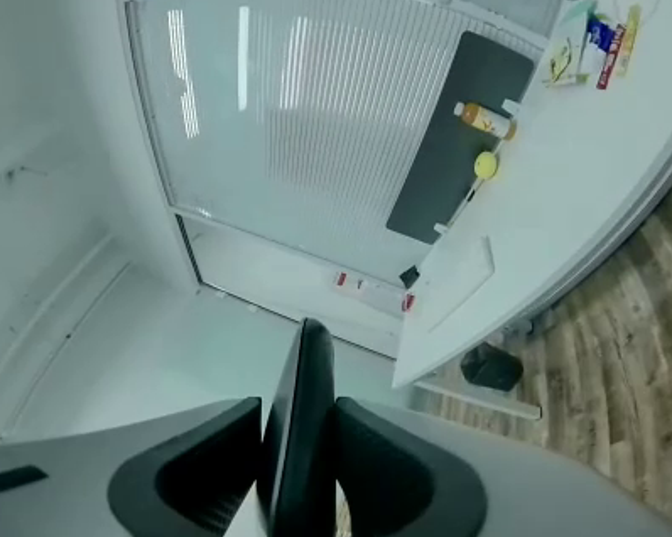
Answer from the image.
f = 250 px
Tell which is farther away: the spot at x=103, y=157 or the spot at x=178, y=363.
a: the spot at x=178, y=363 b: the spot at x=103, y=157
Answer: a: the spot at x=178, y=363
Tell which is farther away: the spot at x=520, y=174 or the spot at x=370, y=242.
a: the spot at x=520, y=174 b: the spot at x=370, y=242
Answer: b: the spot at x=370, y=242
Tell which is farther away: the spot at x=70, y=257 or the spot at x=227, y=70.
a: the spot at x=70, y=257 b: the spot at x=227, y=70
Answer: a: the spot at x=70, y=257
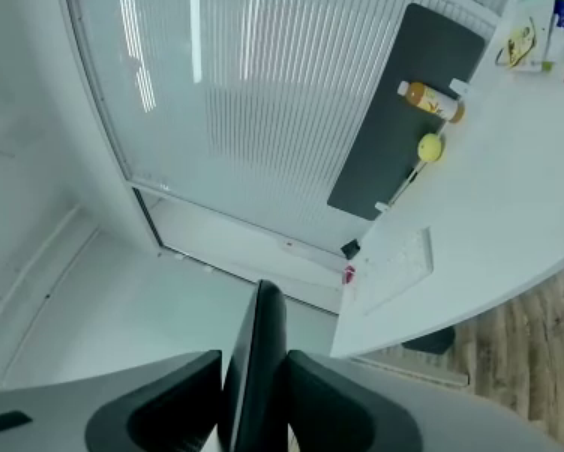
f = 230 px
Tell which is farther away: the spot at x=306, y=95 or the spot at x=266, y=45.
a: the spot at x=306, y=95 b: the spot at x=266, y=45
Answer: a: the spot at x=306, y=95
Tell which is farther away: the spot at x=122, y=263 or the spot at x=107, y=135.
a: the spot at x=107, y=135 b: the spot at x=122, y=263
Answer: b: the spot at x=122, y=263
Tell which is farther away: the spot at x=306, y=50 or the spot at x=224, y=183.
a: the spot at x=306, y=50 b: the spot at x=224, y=183
Answer: b: the spot at x=224, y=183
